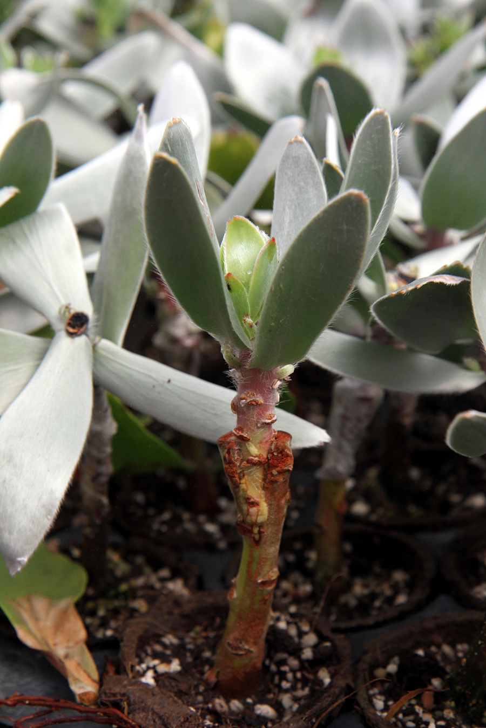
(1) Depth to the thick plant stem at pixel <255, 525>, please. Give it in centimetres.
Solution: About 23.0 cm.
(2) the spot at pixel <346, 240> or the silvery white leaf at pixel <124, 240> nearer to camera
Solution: The spot at pixel <346, 240>.
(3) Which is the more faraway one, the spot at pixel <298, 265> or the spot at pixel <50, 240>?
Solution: The spot at pixel <50, 240>.
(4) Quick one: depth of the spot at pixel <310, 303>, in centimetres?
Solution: About 20.8 cm.
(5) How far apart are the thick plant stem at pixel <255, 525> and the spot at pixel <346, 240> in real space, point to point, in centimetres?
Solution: About 7.6 cm.
